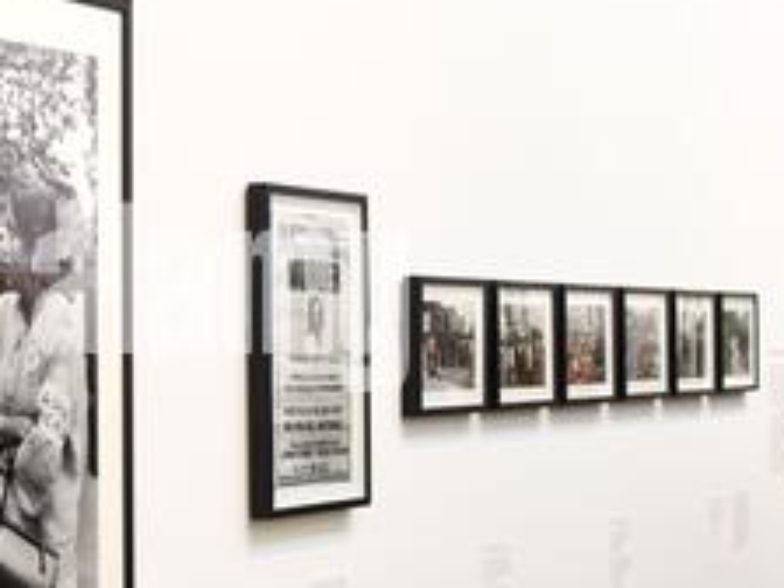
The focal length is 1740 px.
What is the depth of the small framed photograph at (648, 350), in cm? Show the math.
Edge pixels: (645, 290), (645, 397)
Real size ≈ 24.7 cm
Size in pixels = 397 − 290 = 107 px
Depth = focal length × real size / size in pixels = 1740 × 24.7 / 107 = 401.7 cm
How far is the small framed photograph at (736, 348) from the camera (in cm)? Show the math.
Edge pixels: (739, 292), (738, 392)
Real size ≈ 25.6 cm
Size in pixels = √((739 − 738)² + (392 − 292)²) = 100 px
Depth = focal length × real size / size in pixels = 1740 × 25.6 / 100 = 445.4 cm
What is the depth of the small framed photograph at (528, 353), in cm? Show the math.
Edge pixels: (524, 283), (524, 407)
Real size ≈ 25.0 cm
Size in pixels = 407 − 283 = 124 px
Depth = focal length × real size / size in pixels = 1740 × 25.0 / 124 = 350.8 cm
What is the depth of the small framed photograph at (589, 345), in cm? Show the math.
Edge pixels: (589, 288), (589, 402)
Real size ≈ 24.8 cm
Size in pixels = 402 − 288 = 114 px
Depth = focal length × real size / size in pixels = 1740 × 24.8 / 114 = 378.5 cm
